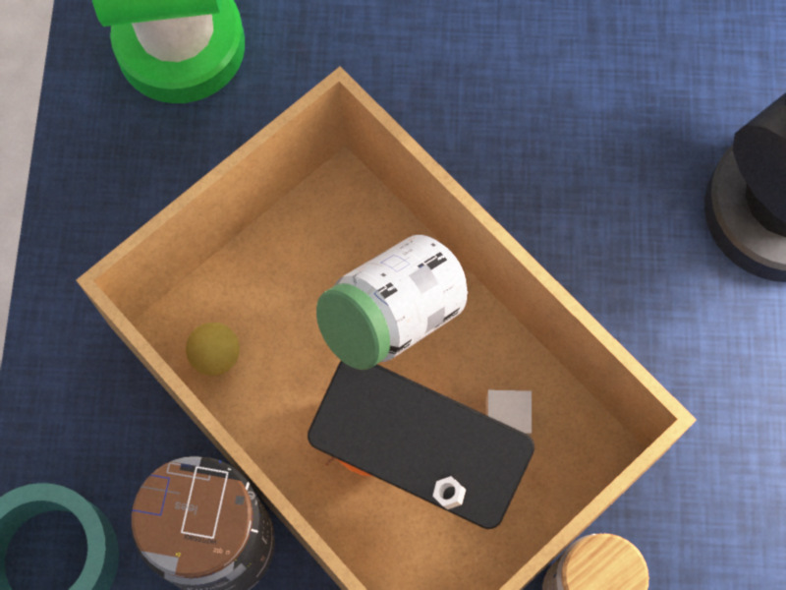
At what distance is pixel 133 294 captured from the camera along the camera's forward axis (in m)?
1.03

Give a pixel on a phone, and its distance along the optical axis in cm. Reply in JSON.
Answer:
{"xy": [421, 441], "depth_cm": 94.7}

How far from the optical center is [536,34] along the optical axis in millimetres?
1151

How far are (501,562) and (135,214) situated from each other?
42.0 cm

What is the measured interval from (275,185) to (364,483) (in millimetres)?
254

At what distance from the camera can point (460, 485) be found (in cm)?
93.0

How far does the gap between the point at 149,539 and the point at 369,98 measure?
0.37 meters

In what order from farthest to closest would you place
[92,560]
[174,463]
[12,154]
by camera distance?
1. [12,154]
2. [92,560]
3. [174,463]

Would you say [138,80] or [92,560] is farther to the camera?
[138,80]

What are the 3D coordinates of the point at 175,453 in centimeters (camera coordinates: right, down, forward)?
(-17.4, 12.7, 103.6)

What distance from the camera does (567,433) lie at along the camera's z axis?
103.5 centimetres

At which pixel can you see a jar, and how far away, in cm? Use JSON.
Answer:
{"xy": [202, 526], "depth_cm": 87.5}

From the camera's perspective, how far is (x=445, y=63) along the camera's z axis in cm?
114.3

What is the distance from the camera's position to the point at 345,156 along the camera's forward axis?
1.11 metres

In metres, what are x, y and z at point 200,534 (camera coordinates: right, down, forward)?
(-0.129, 0.161, 0.874)

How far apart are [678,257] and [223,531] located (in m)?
0.45

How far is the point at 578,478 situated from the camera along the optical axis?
102.4 centimetres

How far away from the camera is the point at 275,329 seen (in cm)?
106.4

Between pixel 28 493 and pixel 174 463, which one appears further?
pixel 28 493
